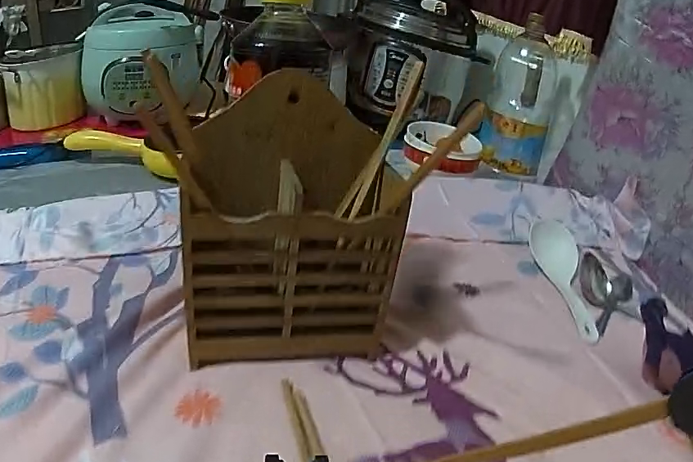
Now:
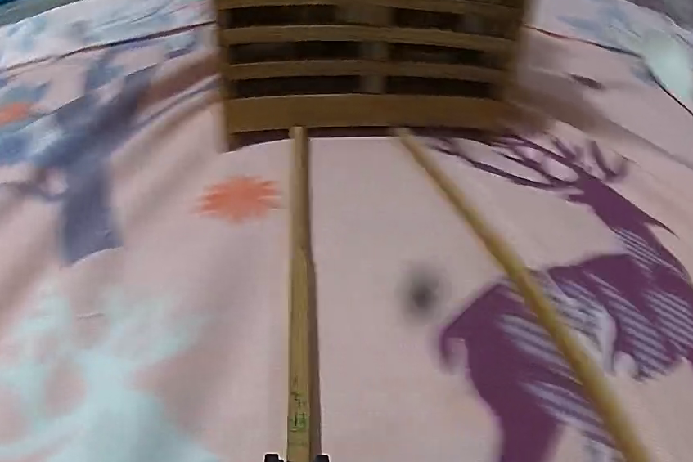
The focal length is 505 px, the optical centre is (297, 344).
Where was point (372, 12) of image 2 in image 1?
[285, 288]
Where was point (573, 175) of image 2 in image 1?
[423, 382]
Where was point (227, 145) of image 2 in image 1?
[192, 367]
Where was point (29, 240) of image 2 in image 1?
[70, 424]
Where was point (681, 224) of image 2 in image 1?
[507, 408]
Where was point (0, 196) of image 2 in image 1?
[47, 389]
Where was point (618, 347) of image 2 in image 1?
out of view
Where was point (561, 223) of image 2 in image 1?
[404, 420]
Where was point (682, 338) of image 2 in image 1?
out of view
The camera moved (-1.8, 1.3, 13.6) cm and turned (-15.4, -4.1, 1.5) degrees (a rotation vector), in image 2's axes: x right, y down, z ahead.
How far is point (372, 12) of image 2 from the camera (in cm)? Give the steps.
Same point in image 1: (285, 288)
Lens distortion: too large to triangulate
Depth ≈ 17.5 cm
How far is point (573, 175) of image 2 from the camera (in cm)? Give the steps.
Same point in image 1: (423, 382)
Lens distortion: too large to triangulate
Depth ≈ 21.3 cm
